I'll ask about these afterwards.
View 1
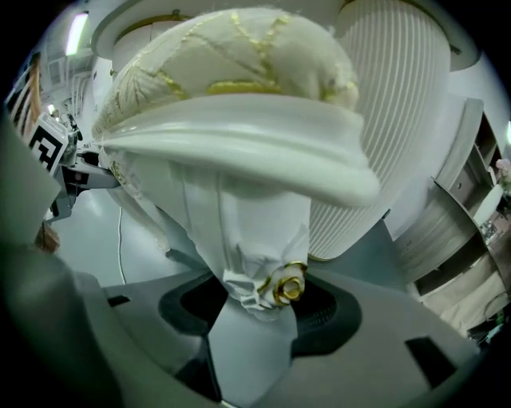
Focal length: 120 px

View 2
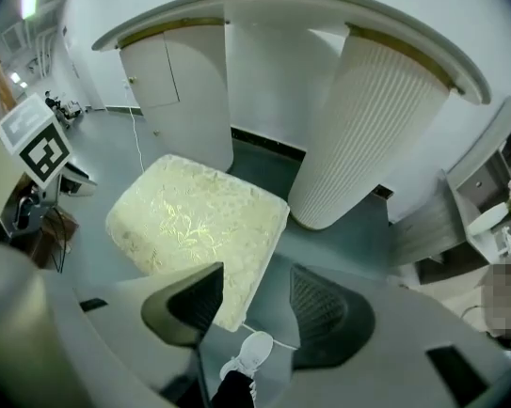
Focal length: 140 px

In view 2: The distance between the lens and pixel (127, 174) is 799 millimeters.
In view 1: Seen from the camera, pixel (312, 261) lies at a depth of 379 millimeters.
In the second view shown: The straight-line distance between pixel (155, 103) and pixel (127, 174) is 728 millimeters.
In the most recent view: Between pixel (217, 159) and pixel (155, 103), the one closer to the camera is pixel (155, 103).
